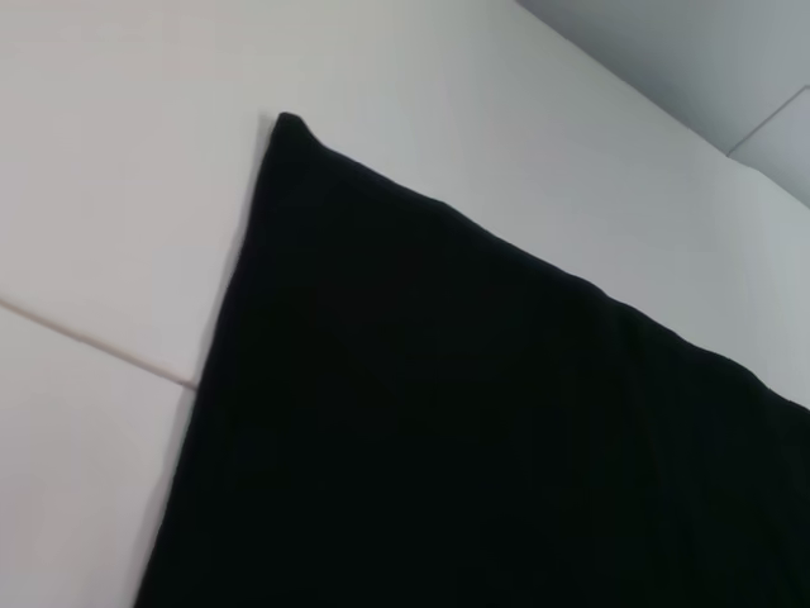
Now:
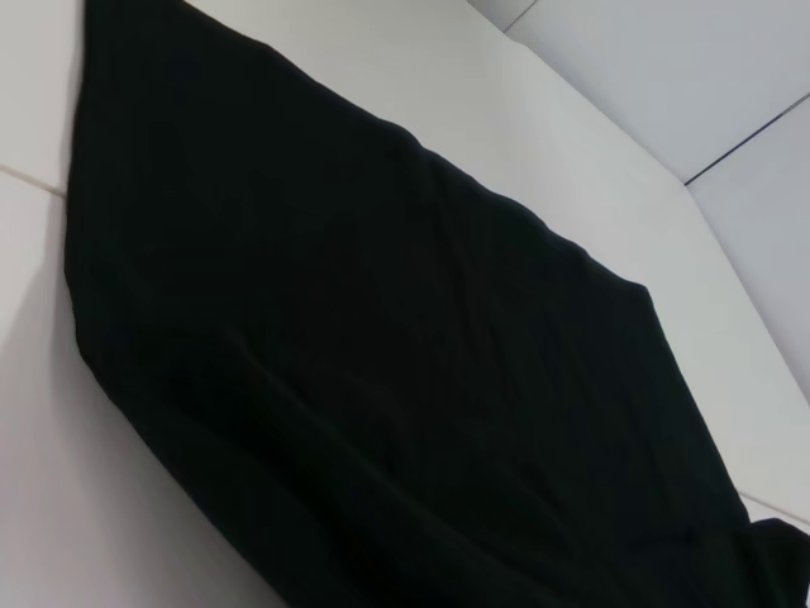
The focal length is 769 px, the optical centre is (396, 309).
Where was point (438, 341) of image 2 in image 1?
[610, 548]
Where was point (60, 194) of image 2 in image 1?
[192, 387]
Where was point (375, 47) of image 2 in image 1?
[567, 189]
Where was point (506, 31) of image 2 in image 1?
[730, 153]
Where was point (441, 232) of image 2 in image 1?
[625, 404]
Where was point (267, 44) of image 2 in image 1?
[444, 203]
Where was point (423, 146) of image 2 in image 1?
[612, 298]
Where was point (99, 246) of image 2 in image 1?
[222, 446]
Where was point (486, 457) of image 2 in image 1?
out of view
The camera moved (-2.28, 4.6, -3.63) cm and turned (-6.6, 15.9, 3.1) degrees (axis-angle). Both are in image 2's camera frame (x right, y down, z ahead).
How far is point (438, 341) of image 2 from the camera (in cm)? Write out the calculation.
In image 1: (610, 548)
Lens distortion: small
With the camera's turn undone = (610, 548) rotated by (6.6, -15.9, -3.1) degrees = (398, 441)
Disparity in y = 441 - 341 = 100 px
Pixels from centre = 441 - 309 = 132 px
Depth = (focal length * move down - pixels from centre * move ahead) / disparity = (769 * 4.6 - 132 * (-3.63)) / 100 = (3537.4 - (-479.16)) / 100 = 4016.56 / 100 = 40.2 cm
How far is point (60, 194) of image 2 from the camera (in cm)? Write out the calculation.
In image 1: (192, 387)
Lens distortion: small
With the camera's turn undone = (192, 387) rotated by (6.6, -15.9, -3.1) degrees = (-57, 320)
Disparity in y = 320 - 194 = 126 px
Pixels from centre = 320 - 309 = 11 px
Depth = (focal length * move down - pixels from centre * move ahead) / disparity = (769 * 4.6 - 11 * (-3.63)) / 126 = (3537.4 - (-39.93)) / 126 = 3577.33 / 126 = 28.4 cm
